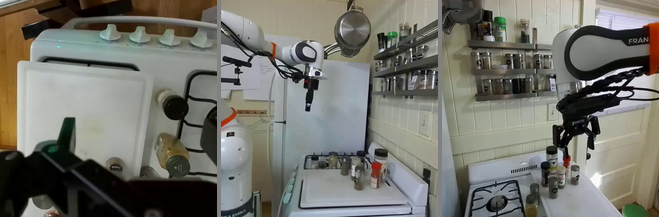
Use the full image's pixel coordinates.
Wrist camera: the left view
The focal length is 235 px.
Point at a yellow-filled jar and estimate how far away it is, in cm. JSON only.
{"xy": [171, 154], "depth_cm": 45.3}
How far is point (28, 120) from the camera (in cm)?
52.3
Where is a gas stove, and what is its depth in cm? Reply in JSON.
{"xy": [165, 63], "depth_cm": 51.0}
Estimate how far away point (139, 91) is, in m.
0.486
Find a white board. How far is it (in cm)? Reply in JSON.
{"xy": [78, 98], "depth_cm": 50.0}
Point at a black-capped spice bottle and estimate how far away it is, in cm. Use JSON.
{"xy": [173, 105], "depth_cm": 46.2}
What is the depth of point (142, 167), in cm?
56.1
